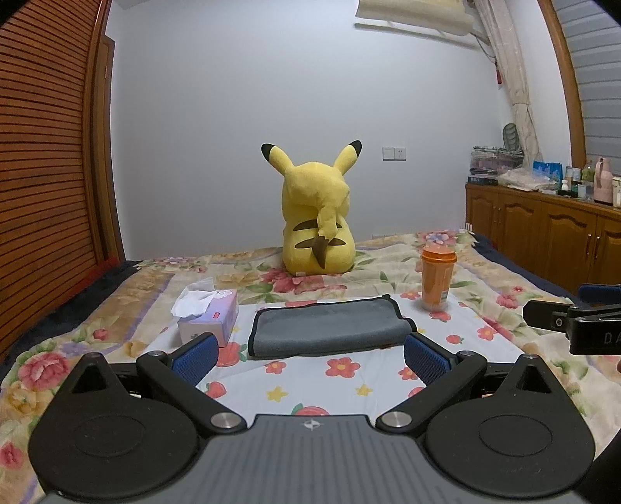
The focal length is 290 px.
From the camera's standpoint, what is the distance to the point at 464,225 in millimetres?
2004

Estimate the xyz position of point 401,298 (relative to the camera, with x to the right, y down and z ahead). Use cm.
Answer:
(21.3, 7.4, 67.6)

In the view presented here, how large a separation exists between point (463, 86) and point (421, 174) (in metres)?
0.843

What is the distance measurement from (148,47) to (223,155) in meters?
1.112

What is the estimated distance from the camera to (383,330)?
49.6 cm

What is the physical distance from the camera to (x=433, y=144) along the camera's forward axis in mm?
1794

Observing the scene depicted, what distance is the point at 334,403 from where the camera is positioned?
1.192 ft

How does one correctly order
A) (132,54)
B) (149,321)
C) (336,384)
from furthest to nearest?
(132,54)
(149,321)
(336,384)

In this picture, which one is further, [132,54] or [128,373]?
[132,54]

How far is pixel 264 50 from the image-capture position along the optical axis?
149.5 centimetres

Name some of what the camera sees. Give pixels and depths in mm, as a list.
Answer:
- yellow plush toy (317,224): 874 mm
- orange lidded cup (436,278): 574 mm
- wooden cabinet (543,228): 1167 mm
- tissue box (210,316): 499 mm

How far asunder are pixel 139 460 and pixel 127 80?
2.342 metres

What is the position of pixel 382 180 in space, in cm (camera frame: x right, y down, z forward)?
(46.1, -59.5, 185.8)

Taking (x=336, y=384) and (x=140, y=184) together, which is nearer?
(x=336, y=384)

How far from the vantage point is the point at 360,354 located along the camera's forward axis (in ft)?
1.539

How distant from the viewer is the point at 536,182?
4.078 ft

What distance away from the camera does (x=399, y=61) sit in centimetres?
158.9

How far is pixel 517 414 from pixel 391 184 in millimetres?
1980
